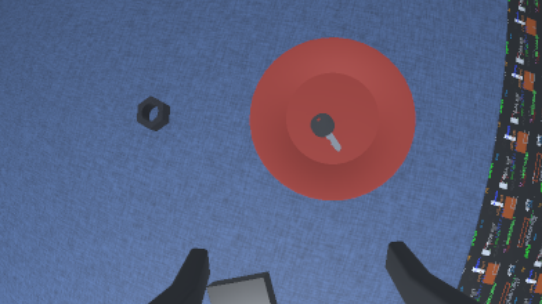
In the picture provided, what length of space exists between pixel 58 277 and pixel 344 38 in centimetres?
54.1

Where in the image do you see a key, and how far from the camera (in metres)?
(325, 129), 0.407 metres

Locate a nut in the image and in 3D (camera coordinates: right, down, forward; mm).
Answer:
(147, 109), at (-164, -55, 449)

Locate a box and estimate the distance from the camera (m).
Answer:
[244,301], 0.379 m

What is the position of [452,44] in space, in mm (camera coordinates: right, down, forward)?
(231, -133, 395)

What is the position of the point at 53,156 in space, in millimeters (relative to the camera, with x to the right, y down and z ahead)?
(-340, 11, 484)

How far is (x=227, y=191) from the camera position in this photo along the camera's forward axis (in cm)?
42.7

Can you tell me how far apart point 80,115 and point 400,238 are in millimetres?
472

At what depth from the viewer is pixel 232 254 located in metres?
0.417

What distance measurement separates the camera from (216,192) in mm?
429

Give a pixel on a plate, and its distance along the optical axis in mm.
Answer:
(354,108), 406 mm

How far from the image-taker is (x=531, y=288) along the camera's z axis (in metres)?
0.864

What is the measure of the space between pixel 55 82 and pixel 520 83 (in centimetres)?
124.7

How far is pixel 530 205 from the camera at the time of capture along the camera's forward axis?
89.7 cm

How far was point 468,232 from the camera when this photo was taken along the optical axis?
1.210 ft

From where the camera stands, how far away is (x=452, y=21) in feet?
1.305

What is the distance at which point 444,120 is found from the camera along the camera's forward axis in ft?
1.274
